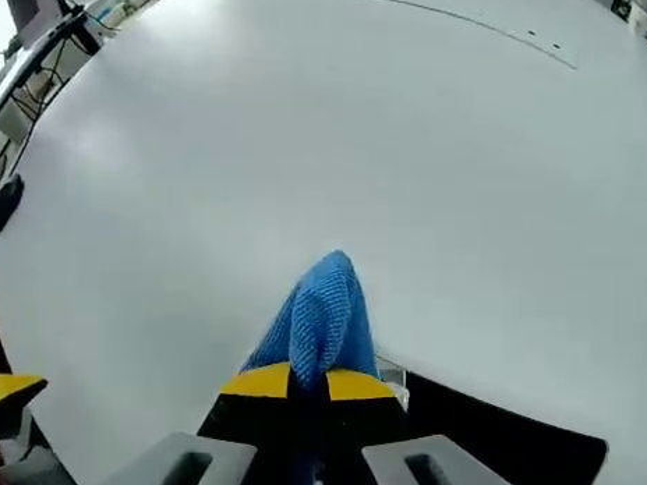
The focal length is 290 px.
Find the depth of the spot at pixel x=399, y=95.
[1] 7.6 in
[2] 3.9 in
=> 1
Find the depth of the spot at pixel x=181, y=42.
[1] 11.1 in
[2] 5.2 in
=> 1
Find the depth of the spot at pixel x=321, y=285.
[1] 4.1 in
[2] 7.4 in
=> 1
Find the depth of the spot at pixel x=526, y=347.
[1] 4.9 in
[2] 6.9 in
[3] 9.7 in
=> 1
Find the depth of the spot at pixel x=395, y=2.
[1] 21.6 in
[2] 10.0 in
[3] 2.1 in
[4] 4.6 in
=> 2
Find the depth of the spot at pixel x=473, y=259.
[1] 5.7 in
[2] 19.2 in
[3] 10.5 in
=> 1
